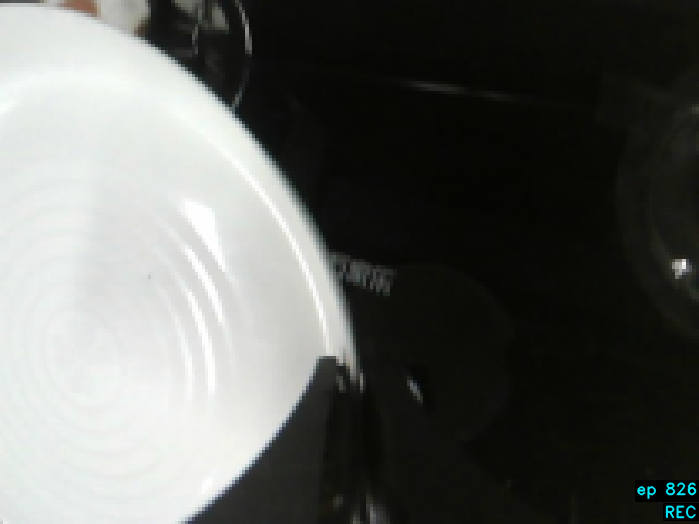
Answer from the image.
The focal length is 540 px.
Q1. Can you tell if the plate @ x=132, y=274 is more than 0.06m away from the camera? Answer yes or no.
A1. Yes

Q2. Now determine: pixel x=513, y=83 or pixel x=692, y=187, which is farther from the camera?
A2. Pixel x=513, y=83

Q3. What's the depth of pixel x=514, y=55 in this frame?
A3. 0.318m

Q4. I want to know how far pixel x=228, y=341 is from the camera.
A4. 0.131m

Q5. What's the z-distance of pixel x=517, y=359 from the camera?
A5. 0.292m

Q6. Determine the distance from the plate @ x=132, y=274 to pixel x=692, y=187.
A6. 0.264m

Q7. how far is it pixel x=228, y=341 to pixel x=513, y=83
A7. 0.253m

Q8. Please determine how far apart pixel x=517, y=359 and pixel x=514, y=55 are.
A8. 0.176m

